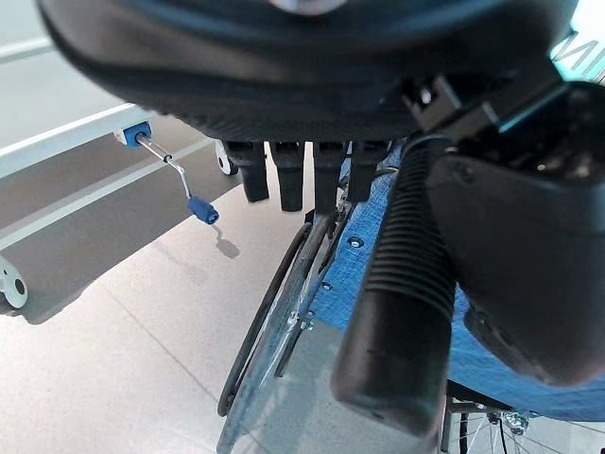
depth order the spot at x=212, y=322 vs the spot at x=370, y=327 - farther:
The spot at x=212, y=322.
the spot at x=176, y=346 camera distance:
29 inches.
camera range to the spot at x=122, y=417:
25 inches.
camera distance difference the spot at x=328, y=140 vs the spot at x=371, y=408:
1 inch.
sensor-to-spot at x=152, y=379 distance:
27 inches.
